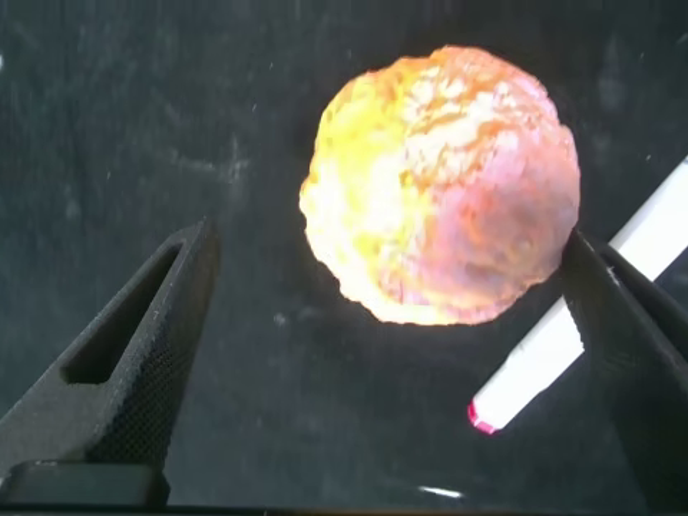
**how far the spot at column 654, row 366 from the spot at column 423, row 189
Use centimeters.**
Roughly 5.6 centimeters

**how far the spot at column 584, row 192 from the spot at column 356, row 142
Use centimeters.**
Roughly 8.6 centimeters

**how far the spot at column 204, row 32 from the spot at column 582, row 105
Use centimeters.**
Roughly 11.7 centimeters

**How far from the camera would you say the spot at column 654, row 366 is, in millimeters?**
Roughly 85 millimeters

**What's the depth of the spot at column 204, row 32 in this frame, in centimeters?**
Roughly 14.3 centimeters

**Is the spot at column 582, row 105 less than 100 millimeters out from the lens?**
No

